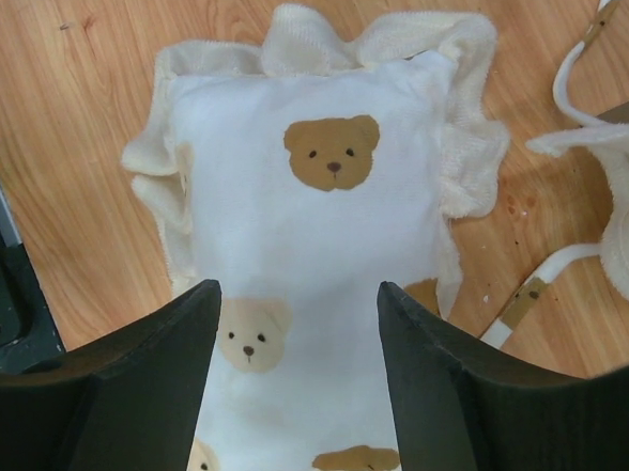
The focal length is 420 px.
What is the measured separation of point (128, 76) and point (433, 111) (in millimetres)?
176

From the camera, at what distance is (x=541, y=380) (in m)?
0.063

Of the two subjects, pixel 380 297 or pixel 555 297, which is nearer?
pixel 380 297

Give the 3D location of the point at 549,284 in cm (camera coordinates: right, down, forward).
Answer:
(12.8, 2.7, 22.4)

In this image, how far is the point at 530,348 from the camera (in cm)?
22.6

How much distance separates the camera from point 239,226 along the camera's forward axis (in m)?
0.174

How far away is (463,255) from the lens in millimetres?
229

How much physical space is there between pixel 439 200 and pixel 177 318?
133 mm

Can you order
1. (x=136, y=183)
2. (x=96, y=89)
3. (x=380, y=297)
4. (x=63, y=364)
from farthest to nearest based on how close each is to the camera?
(x=96, y=89), (x=136, y=183), (x=380, y=297), (x=63, y=364)

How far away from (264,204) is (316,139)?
0.034 m

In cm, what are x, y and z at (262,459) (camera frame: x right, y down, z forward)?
(-2.3, 10.0, 18.4)

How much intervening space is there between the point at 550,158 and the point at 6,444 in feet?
0.824

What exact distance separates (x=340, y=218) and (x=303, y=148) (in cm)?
3.3

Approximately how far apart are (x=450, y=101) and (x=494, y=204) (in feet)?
0.215

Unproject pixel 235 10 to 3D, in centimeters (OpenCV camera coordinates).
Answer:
(-4.5, -13.0, 23.8)

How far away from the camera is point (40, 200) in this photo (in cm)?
24.6

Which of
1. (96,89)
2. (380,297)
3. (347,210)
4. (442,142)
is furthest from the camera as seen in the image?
(96,89)

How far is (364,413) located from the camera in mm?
174

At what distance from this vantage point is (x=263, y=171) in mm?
173

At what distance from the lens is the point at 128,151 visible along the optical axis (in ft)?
0.699

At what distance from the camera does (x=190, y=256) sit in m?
0.211

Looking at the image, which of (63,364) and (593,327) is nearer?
(63,364)

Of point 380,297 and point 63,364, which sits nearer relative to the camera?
point 63,364
